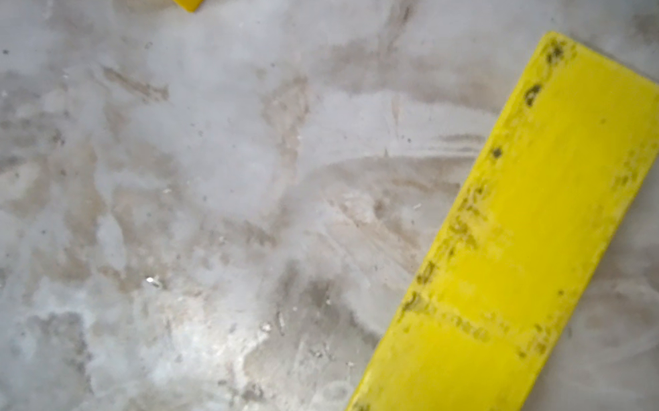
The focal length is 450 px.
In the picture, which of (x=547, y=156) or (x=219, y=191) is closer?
(x=547, y=156)

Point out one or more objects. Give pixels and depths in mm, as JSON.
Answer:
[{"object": "loose yellow plank", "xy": [509, 274], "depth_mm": 82}]

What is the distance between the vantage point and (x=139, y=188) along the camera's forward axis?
121 millimetres

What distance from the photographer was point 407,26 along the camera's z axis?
0.343 feet

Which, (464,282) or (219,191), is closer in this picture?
(464,282)

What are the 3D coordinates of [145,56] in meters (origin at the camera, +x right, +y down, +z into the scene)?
(-0.043, -0.033, 0.124)

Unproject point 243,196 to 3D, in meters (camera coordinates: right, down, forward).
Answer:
(-0.019, -0.002, 0.112)

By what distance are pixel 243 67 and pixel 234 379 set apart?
0.07 m

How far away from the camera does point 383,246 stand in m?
0.10

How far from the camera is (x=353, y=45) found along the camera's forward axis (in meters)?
0.11

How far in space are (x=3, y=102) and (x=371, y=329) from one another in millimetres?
108

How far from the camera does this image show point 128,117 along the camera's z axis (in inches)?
4.87

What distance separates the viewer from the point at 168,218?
0.386ft

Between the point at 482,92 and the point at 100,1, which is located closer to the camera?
the point at 482,92

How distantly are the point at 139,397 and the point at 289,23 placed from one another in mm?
90

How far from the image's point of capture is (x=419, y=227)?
0.10 meters

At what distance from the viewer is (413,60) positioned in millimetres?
103
